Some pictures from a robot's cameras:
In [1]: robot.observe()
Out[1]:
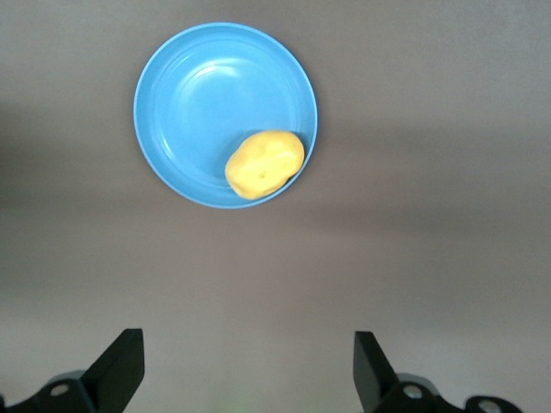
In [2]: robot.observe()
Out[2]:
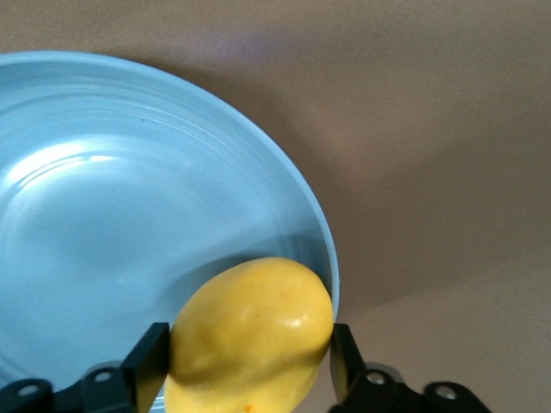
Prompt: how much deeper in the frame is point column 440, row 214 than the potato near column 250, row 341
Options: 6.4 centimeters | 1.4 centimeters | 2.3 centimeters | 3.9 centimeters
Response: 3.9 centimeters

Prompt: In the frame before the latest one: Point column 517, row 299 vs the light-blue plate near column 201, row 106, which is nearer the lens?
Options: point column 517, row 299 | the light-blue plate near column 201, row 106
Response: the light-blue plate near column 201, row 106

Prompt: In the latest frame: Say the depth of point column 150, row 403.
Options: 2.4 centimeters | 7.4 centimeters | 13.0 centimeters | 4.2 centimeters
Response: 13.0 centimeters

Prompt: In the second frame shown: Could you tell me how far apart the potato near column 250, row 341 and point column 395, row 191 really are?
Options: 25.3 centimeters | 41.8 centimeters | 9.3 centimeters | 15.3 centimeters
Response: 9.3 centimeters

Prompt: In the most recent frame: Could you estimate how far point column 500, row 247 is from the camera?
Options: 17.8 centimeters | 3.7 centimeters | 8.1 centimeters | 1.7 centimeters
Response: 17.8 centimeters

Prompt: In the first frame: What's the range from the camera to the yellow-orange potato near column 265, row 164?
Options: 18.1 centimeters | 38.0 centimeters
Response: 38.0 centimeters

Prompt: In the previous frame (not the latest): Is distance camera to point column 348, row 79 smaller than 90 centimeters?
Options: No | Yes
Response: Yes

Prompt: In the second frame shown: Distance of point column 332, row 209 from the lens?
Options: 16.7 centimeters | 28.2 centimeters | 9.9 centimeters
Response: 16.7 centimeters

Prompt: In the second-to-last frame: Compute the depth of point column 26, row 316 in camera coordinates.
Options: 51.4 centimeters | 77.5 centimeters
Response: 51.4 centimeters

